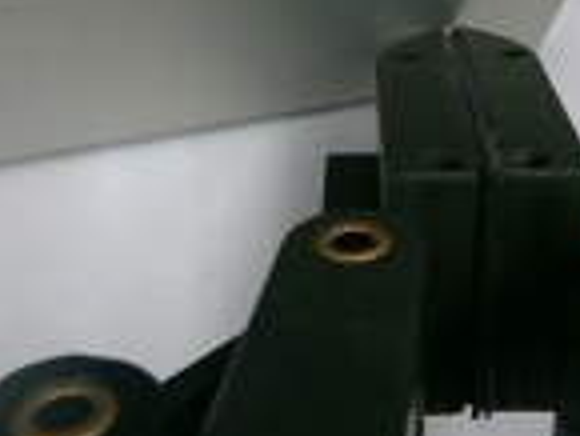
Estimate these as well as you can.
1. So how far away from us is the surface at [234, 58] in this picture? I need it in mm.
Looks like 122 mm.
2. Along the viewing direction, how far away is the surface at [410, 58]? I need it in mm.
Around 105 mm.
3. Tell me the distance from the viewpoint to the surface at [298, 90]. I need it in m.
0.13 m or so.
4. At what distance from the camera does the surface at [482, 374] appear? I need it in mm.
86 mm from the camera.
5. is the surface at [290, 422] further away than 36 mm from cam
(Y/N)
Y
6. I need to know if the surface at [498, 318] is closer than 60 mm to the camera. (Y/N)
N
